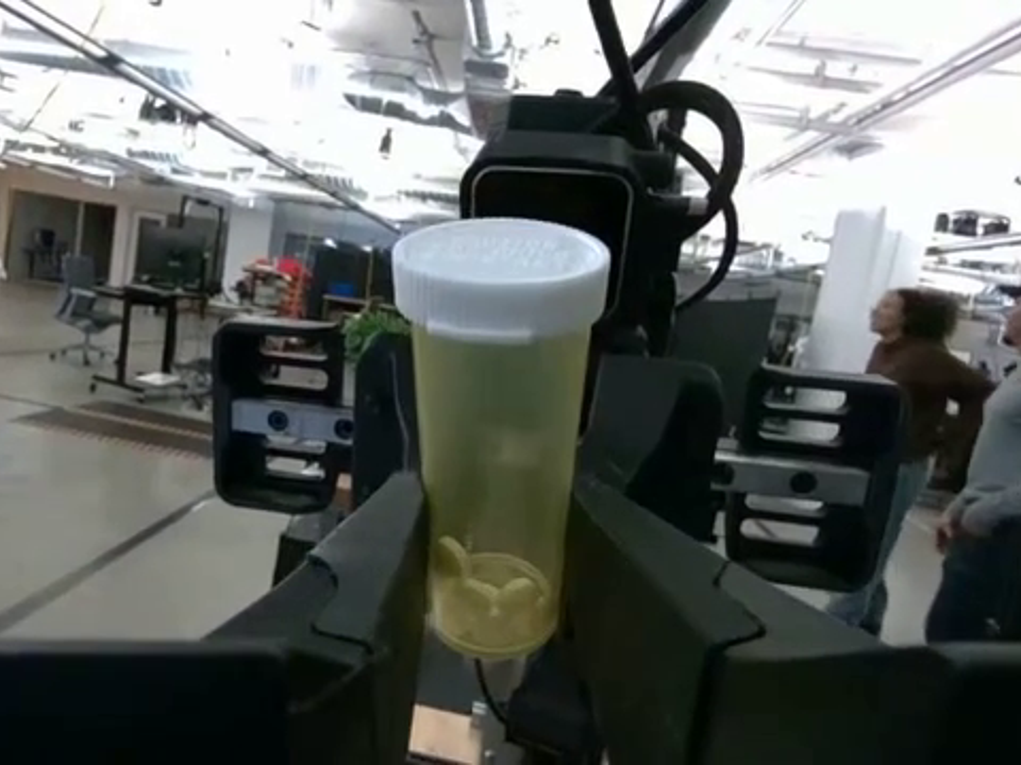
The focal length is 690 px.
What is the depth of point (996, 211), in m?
4.329
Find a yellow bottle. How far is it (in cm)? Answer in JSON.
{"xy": [503, 279], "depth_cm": 8.2}
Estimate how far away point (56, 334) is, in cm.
585.8
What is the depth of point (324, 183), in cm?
541.9
